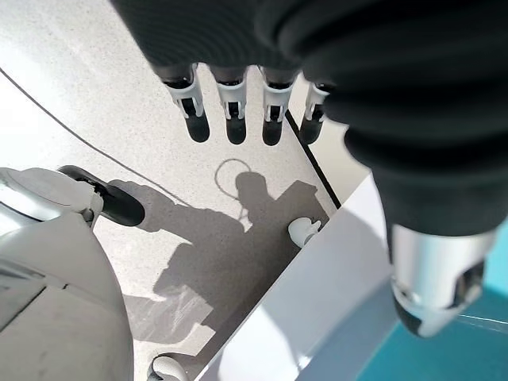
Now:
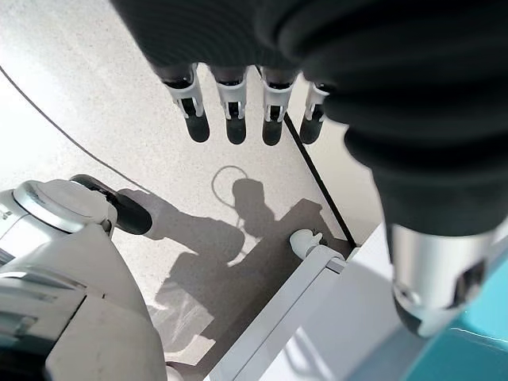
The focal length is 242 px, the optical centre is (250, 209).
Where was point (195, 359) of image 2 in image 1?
[196, 350]
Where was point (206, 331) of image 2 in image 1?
[206, 321]
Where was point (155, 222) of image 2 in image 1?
[149, 214]
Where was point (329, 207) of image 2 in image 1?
[328, 195]
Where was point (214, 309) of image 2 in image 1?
[213, 299]
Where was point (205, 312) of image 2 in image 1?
[204, 303]
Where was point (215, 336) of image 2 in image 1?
[215, 326]
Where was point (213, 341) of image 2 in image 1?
[213, 331]
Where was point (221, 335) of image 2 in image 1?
[221, 325]
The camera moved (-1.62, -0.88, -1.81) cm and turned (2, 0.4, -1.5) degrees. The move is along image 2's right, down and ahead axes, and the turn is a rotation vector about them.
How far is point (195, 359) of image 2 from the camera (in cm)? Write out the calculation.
In image 1: (196, 350)
Lens distortion: small
Corrected for the turn = (196, 350) rotated by (-2, -0.4, 1.5) degrees = (189, 360)
Shift in x = 189 - 195 = -6 px, too small to triangulate
Depth by eye ≈ 75.8 cm
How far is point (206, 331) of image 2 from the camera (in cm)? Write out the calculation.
In image 1: (206, 321)
Lens distortion: small
Corrected for the turn = (206, 321) rotated by (-2, -0.4, 1.5) degrees = (200, 330)
Shift in x = 200 - 206 = -6 px, too small to triangulate
Depth by eye ≈ 76.1 cm
